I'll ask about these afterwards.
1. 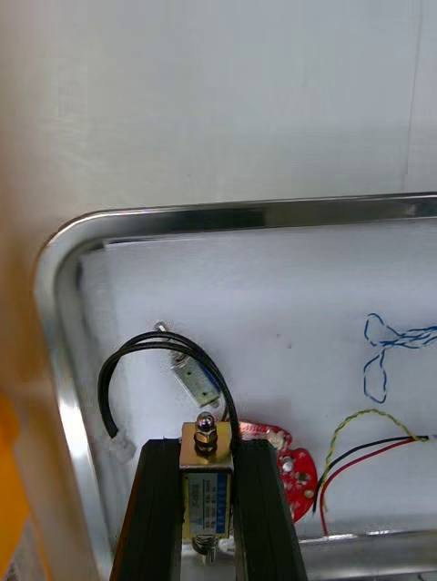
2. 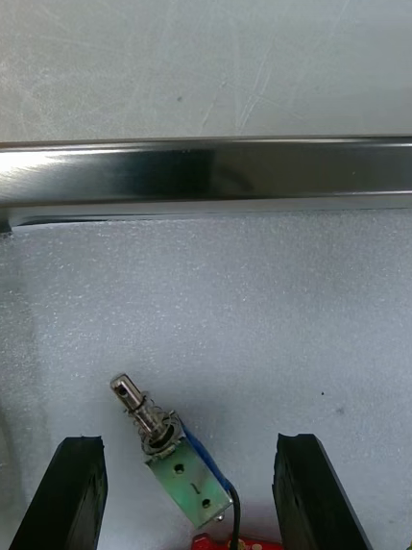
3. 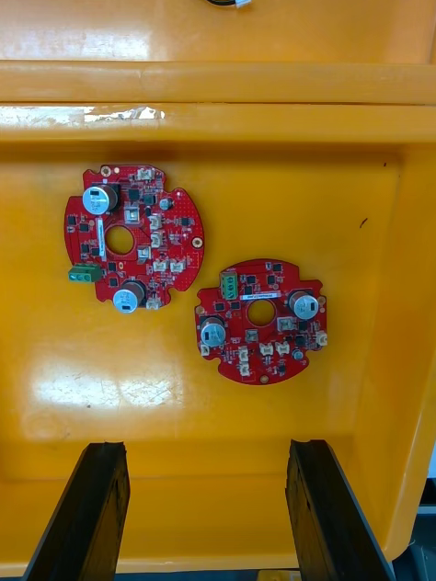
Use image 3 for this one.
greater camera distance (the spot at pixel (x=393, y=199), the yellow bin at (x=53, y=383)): yellow bin at (x=53, y=383)
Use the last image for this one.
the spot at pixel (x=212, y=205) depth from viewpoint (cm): 22.9
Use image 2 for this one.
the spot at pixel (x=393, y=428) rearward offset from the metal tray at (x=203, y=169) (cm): 5.9
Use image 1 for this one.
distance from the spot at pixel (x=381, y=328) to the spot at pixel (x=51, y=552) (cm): 27.0
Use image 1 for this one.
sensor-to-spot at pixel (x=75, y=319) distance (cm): 17.5
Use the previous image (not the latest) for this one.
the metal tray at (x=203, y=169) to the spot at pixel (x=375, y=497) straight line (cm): 13.7
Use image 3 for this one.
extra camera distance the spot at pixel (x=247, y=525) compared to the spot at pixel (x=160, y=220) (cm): 6.0
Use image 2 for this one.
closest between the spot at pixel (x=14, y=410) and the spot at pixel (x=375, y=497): spot at pixel (x=14, y=410)
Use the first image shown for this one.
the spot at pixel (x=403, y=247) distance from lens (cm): 18.9
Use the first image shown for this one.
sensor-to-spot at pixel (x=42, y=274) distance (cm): 15.7
